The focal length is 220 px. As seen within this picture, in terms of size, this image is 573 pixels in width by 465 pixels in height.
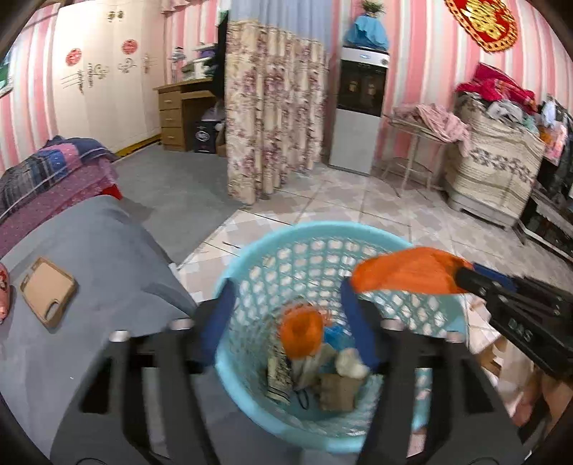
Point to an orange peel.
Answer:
(300, 334)

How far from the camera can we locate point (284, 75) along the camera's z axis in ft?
3.066

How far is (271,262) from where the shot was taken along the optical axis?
0.261 meters

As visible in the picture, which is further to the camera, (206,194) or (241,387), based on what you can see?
(206,194)

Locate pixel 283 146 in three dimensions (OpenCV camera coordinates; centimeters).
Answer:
(-1.7, -45.7, 119.4)

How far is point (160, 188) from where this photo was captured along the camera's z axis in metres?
1.390

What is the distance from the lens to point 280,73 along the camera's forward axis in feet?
2.962

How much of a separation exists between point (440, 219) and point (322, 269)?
4.483 ft

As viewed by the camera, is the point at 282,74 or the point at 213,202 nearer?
the point at 282,74

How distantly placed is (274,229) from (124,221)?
811 millimetres

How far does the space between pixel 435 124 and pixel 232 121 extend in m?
1.156

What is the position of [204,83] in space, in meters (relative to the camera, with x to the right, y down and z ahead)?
(-0.720, -1.276, 1.551)

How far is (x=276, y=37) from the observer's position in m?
0.752

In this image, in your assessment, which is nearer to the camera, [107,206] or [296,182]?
[107,206]

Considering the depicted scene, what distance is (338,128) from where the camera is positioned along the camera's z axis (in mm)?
1545

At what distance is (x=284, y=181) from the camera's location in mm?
1394

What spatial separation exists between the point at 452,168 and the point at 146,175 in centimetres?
251.0

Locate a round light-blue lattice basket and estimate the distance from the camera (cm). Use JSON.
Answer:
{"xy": [362, 236], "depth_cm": 27.5}

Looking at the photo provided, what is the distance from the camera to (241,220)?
111.9cm
